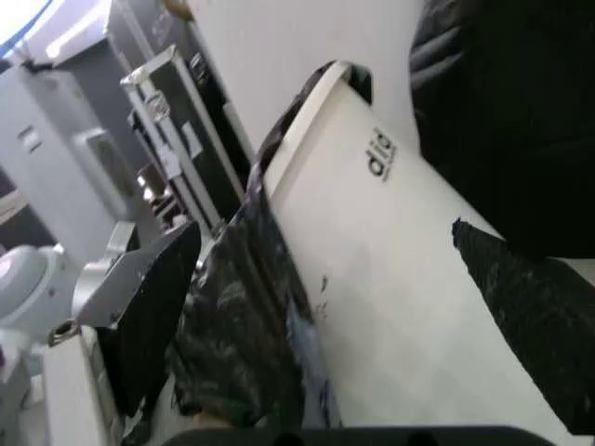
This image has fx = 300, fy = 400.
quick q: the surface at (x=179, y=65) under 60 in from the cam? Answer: Yep
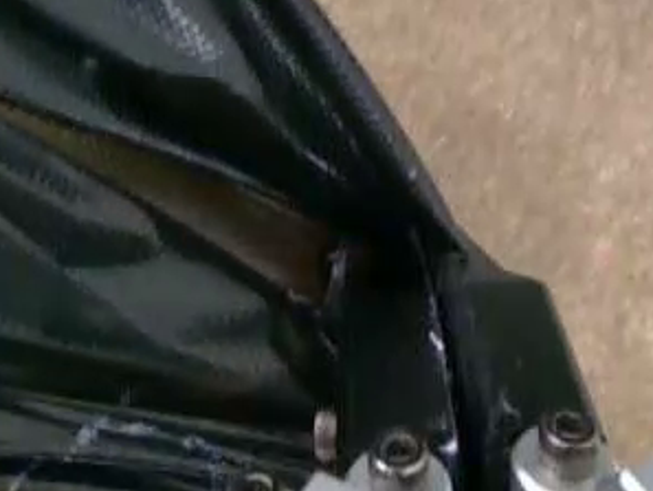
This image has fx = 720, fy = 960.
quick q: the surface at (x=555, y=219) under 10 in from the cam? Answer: Nope
